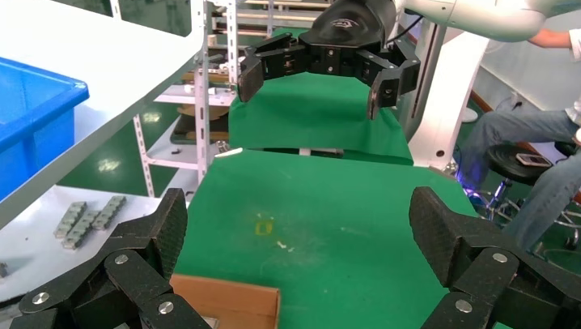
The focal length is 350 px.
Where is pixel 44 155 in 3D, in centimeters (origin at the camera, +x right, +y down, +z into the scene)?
(-22.2, -0.8, 30.5)

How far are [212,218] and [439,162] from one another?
1.705 metres

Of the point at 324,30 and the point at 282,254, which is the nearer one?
the point at 324,30

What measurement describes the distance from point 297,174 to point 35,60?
53.7 cm

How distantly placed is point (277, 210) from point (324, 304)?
229 millimetres

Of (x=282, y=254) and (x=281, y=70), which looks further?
(x=282, y=254)

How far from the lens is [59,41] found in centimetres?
56.6

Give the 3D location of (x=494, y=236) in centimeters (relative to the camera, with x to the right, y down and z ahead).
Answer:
(6.9, 2.5, 12.3)

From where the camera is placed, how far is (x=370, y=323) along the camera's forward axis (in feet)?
1.676

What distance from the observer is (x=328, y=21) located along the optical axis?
340mm

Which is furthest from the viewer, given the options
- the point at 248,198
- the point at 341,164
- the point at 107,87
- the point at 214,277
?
the point at 341,164

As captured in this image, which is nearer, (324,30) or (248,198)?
(324,30)

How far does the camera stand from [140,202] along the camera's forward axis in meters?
0.888

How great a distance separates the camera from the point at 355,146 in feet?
4.762

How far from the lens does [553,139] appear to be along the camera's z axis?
6.264 feet

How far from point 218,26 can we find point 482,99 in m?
2.723

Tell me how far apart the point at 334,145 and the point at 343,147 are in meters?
0.037

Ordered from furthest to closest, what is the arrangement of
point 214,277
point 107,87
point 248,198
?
point 248,198
point 214,277
point 107,87

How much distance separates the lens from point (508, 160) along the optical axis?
181.4 centimetres

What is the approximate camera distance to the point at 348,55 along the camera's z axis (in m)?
0.312

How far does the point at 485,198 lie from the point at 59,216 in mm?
2203

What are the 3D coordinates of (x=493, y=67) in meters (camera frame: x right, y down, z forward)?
(1.978, -0.943, 3.555)

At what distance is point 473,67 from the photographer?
173.6 centimetres
